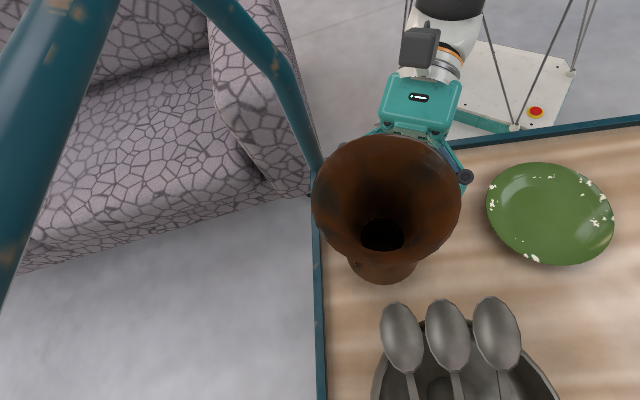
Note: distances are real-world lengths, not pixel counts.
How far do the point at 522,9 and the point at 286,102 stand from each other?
5.488ft

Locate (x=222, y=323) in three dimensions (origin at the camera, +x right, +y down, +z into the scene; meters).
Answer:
(-0.357, 0.452, 1.062)

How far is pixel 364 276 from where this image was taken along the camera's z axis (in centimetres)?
34.3

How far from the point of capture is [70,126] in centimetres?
11.5

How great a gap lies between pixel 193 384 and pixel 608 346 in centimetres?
111.9

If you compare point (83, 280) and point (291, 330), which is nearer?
point (291, 330)

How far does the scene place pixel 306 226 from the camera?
1.152m

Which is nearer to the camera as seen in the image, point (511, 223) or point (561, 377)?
point (561, 377)

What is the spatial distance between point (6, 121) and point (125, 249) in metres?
1.414

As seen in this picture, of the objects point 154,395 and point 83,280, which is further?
point 83,280

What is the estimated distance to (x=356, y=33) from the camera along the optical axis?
1537 mm

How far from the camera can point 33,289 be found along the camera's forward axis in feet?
4.194

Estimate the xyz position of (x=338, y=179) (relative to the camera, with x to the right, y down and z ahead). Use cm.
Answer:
(1.6, -1.8, 25.1)

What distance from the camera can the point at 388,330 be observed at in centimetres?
25.8

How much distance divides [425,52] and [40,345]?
168.0cm

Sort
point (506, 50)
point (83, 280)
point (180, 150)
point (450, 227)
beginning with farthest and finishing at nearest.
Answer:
1. point (83, 280)
2. point (506, 50)
3. point (180, 150)
4. point (450, 227)

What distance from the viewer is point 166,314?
1116mm

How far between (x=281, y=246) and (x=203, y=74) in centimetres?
68.1

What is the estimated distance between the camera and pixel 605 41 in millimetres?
1230

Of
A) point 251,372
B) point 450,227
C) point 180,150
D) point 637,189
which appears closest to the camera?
point 450,227

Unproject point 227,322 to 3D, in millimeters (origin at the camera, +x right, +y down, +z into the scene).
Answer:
(-338, 447, 1060)

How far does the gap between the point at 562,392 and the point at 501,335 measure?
5.95 inches

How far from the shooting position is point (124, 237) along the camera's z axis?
1080mm
